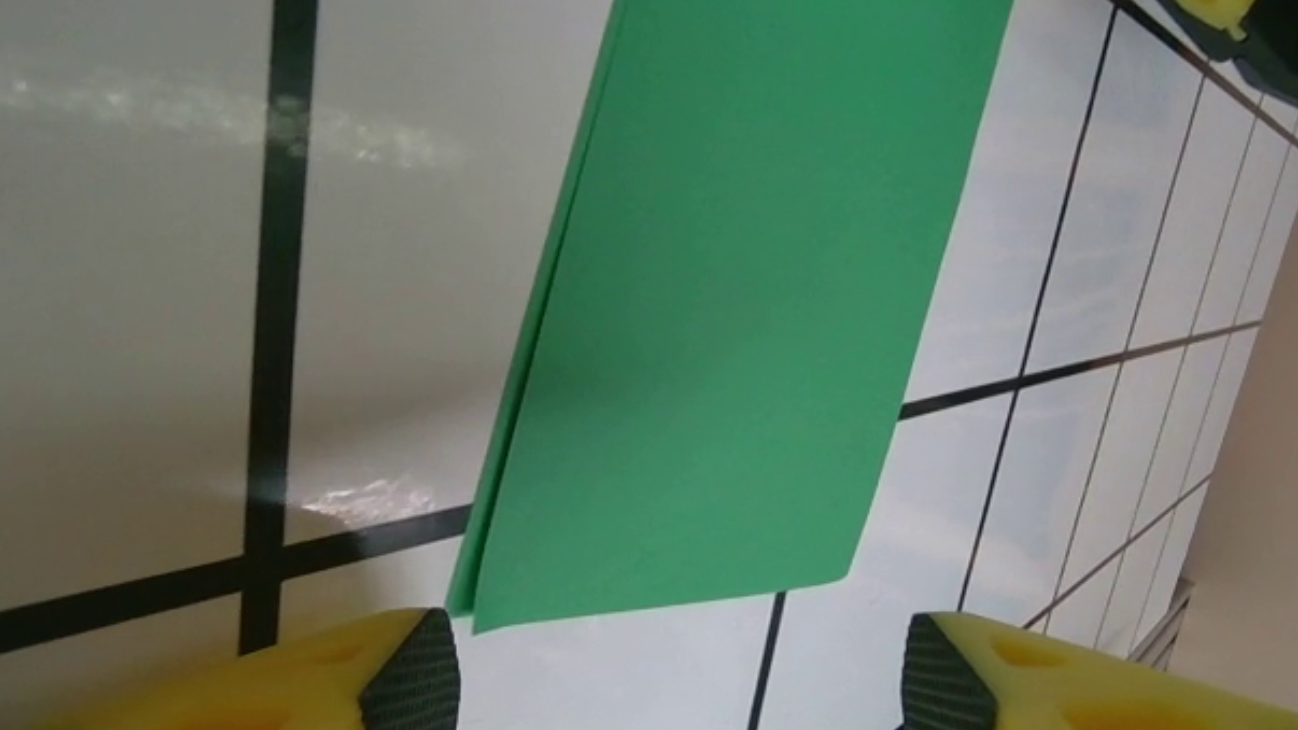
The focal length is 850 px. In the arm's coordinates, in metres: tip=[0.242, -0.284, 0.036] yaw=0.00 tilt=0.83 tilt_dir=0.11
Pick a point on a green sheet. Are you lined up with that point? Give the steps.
Green sheet: at (769, 162)
Spot straight below the gripper: (519, 545)
Gap right in the image ≈ 0.048 m
Gap up in the image ≈ 0.043 m
Image right, in the arm's axes = (cos(yaw), sin(yaw)) = (cos(0.00), sin(0.00)) = (1.000, 0.000)
Image up, in the arm's axes = (-sin(yaw), cos(yaw)) = (0.000, 1.000)
Move = gap right · image right + gap up · image up = 0.048 · (1.000, 0.000) + 0.043 · (0.000, 1.000) = (0.048, 0.043) m
New position = tip + move = (0.242, -0.284) + (0.048, 0.043) = (0.290, -0.241) m
Length of the move = √(0.048² + 0.043²) = 0.064 m
Lined up (within 0.02 m)? 0.064 ≥ 0.02, so no
